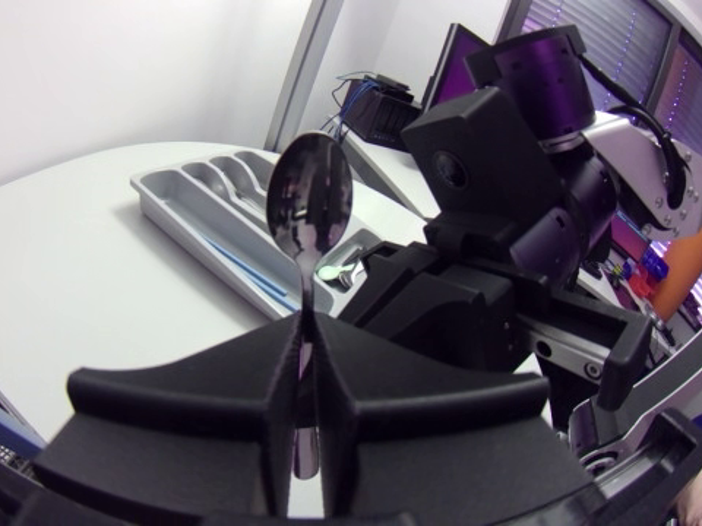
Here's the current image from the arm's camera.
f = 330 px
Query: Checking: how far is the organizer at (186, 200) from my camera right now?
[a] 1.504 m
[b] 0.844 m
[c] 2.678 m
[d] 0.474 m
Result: [d] 0.474 m
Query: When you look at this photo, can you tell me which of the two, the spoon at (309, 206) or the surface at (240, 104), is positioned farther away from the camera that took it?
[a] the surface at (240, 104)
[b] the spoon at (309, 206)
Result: [a] the surface at (240, 104)
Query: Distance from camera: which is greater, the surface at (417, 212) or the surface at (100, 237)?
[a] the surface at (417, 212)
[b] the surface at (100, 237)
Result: [a] the surface at (417, 212)
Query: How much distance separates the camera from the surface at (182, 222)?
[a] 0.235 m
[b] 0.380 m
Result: [b] 0.380 m
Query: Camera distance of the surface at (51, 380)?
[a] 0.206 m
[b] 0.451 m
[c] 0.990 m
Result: [a] 0.206 m
